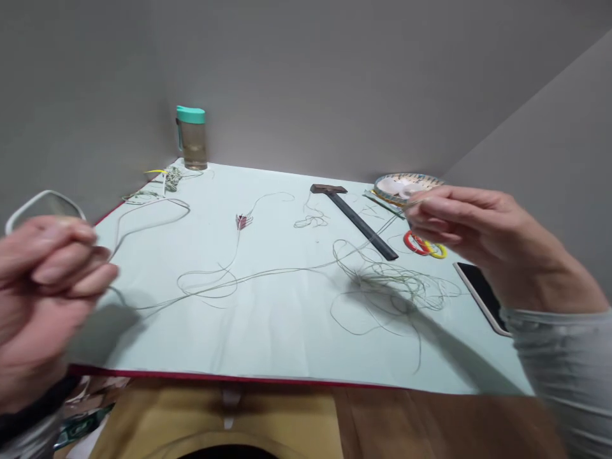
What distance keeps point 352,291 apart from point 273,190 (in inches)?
14.23

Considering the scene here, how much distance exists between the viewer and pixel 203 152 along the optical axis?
49.6cm

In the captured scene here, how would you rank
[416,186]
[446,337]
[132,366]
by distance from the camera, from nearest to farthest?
1. [132,366]
2. [446,337]
3. [416,186]

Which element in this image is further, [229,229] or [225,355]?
[229,229]

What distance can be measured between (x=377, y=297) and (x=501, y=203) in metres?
0.230

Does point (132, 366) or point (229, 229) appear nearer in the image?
point (132, 366)

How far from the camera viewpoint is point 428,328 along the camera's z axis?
1.075 ft

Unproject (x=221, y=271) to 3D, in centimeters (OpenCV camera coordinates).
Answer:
(-13.1, 8.7, 28.9)

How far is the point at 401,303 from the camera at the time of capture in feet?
1.152

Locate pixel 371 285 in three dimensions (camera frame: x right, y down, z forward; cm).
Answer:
(10.5, 12.4, 36.1)

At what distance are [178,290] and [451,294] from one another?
451 mm

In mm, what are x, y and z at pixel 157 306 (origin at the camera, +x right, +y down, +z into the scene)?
(-186, 130, 224)

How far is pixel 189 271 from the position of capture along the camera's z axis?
0.894 ft

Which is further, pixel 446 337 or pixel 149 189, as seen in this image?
pixel 149 189

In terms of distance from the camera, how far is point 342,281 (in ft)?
1.140

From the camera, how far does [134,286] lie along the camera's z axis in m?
0.233

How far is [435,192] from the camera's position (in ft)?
0.648

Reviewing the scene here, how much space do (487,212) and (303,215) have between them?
32.2cm

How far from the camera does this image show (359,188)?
65.7cm

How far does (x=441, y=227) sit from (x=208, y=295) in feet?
0.946

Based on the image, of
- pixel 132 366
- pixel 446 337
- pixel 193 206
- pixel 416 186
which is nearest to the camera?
pixel 132 366

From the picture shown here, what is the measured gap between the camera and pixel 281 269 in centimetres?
32.6

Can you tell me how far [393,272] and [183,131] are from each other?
2.081 ft
